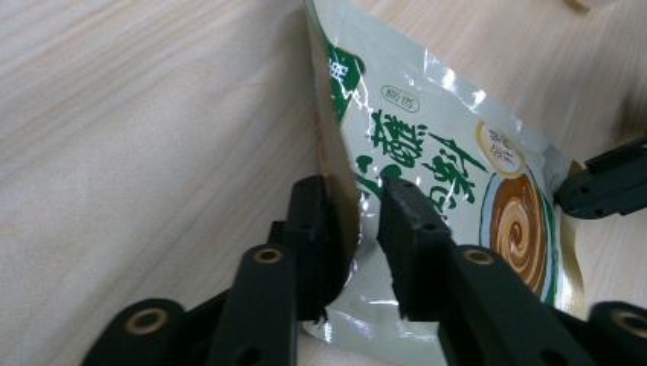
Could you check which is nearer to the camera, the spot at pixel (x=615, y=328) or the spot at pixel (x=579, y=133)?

the spot at pixel (x=615, y=328)

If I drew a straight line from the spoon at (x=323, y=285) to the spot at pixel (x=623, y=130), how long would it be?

This image doesn't seem to have a spoon in it.

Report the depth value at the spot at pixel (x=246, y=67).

around 127 mm

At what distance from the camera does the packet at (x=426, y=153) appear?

around 123 mm

